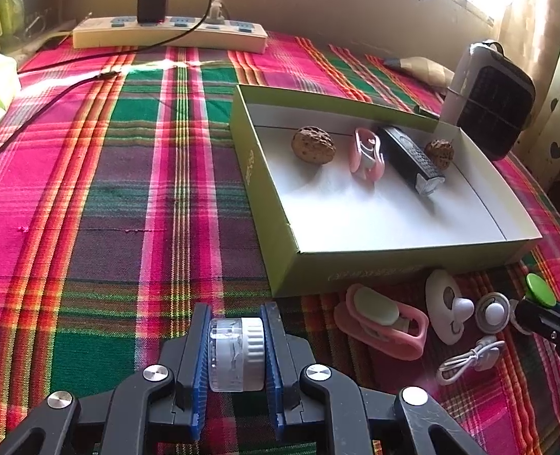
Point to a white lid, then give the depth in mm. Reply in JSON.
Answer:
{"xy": [235, 354], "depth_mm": 97}

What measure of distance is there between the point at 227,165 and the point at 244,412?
14.5 centimetres

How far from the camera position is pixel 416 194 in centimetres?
23.5

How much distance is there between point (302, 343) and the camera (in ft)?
0.311

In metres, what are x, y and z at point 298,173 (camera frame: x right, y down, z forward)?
(0.013, -0.035, 0.208)

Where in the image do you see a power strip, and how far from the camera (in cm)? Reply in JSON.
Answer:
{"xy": [167, 31], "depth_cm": 31.4}

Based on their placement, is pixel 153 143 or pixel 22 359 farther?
pixel 153 143

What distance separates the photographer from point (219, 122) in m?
0.227

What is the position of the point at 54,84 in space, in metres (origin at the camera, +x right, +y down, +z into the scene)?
(-0.210, -0.141, 0.222)

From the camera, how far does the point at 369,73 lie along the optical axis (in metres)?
0.436

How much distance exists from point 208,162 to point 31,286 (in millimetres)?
129

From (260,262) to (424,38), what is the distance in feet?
2.219

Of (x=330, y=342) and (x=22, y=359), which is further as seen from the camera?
(x=330, y=342)

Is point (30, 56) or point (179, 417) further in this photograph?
point (30, 56)

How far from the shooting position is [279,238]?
0.437 ft

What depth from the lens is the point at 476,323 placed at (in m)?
0.166

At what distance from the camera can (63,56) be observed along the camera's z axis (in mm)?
274

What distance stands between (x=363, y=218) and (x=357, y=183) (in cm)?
3.4

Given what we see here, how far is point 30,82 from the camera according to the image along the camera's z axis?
21.8 cm
